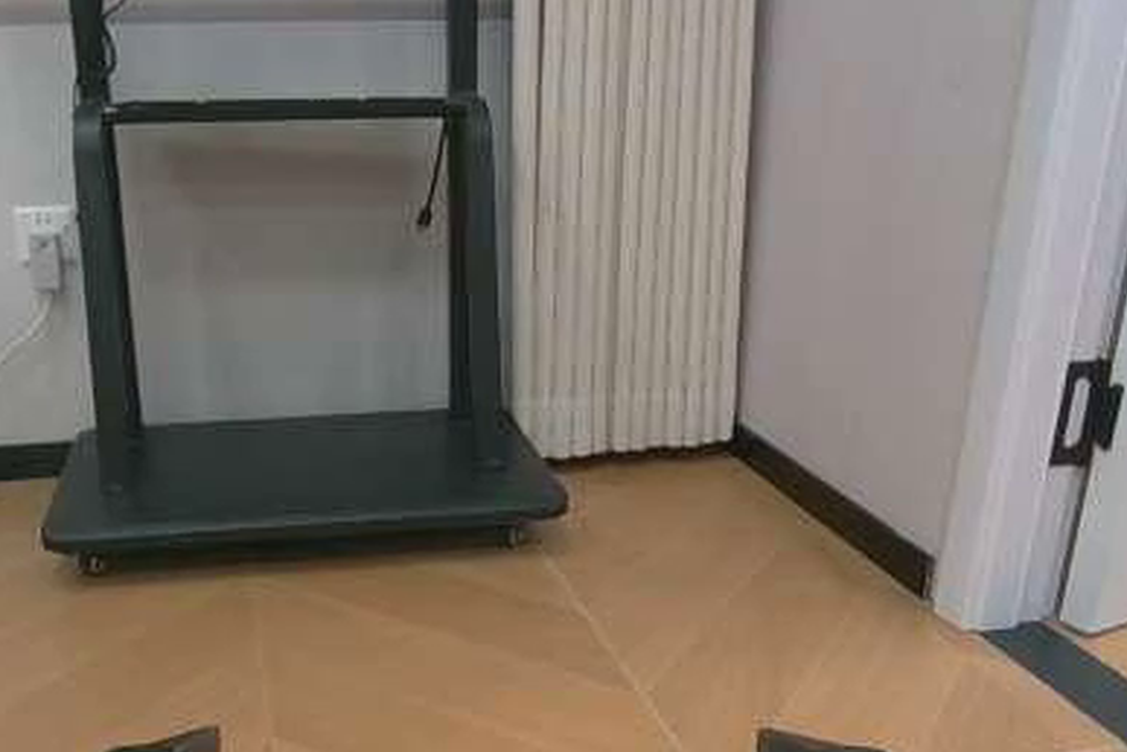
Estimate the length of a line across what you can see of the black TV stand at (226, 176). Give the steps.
True size ≈ 55.5 cm
Opposite edges: (77, 176), (493, 176)
Size in the image = 493 - 77 = 416 px
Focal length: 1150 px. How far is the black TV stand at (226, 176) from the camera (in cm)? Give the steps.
Depth = focal length · true size / size in the image = 1150 · 55.5 / 416 = 153.4 cm
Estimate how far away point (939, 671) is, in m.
1.295
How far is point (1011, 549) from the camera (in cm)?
134.6
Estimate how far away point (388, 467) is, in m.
1.662
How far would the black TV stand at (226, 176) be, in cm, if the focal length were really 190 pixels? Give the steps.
Depth = focal length · true size / size in the image = 190 · 55.5 / 416 = 25.3 cm
